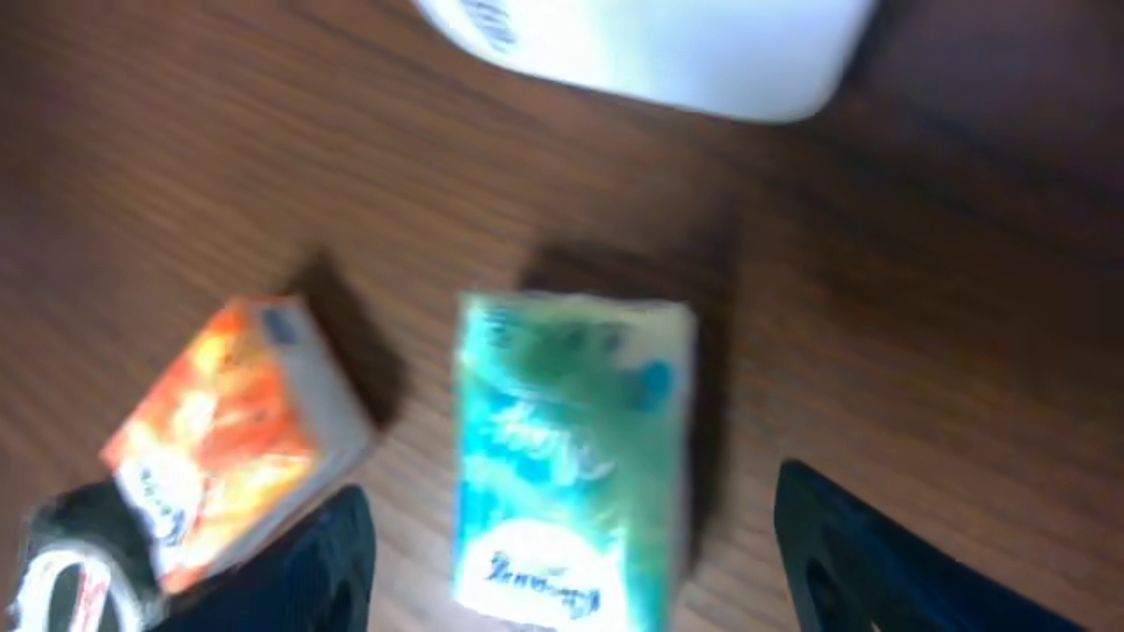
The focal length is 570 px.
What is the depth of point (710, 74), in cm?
11.1
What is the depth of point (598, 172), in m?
0.145
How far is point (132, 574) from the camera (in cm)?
17.6
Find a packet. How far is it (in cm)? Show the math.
Position in the image: (571, 360)
Endpoints: (461, 458), (684, 468)
Span in the image = sqrt((684 - 461)**2 + (468 - 458)**2) = 223 px
Real span ~ 4.9 cm
Depth = focal length * real span / span in the image = 570 * 4.9 / 223 = 12.5 cm
